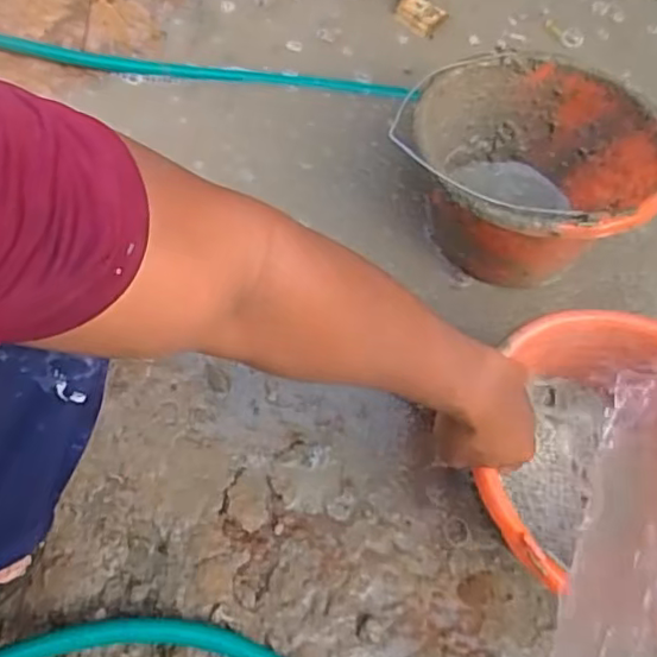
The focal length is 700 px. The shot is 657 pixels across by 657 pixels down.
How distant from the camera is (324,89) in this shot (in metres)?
0.85

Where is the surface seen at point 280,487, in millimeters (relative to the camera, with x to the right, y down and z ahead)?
(-49, 149, 707)

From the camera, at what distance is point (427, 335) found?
16.94 inches

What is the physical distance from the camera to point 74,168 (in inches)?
9.50

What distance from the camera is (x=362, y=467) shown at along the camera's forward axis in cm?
72.2

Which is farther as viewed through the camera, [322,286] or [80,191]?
[322,286]

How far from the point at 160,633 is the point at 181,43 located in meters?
0.68

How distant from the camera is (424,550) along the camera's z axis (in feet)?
2.29

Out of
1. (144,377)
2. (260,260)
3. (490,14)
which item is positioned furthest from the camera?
(490,14)

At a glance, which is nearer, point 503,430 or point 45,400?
point 45,400

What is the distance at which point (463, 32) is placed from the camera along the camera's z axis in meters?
0.89

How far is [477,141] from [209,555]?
20.53 inches

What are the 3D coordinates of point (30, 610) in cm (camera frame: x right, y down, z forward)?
(-25.6, 23.6, 61.9)

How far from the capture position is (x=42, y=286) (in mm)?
238

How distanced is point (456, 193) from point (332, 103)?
0.26 metres

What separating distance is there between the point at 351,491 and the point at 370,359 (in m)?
0.34

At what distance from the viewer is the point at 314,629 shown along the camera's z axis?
2.125ft

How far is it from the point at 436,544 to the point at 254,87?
1.788ft

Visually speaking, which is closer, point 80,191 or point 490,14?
point 80,191

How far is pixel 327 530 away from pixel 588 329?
0.30 metres

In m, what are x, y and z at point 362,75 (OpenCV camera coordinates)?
(0.043, -0.318, 0.855)

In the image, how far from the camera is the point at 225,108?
814mm

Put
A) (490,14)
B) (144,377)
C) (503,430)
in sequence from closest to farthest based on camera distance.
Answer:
(503,430)
(144,377)
(490,14)
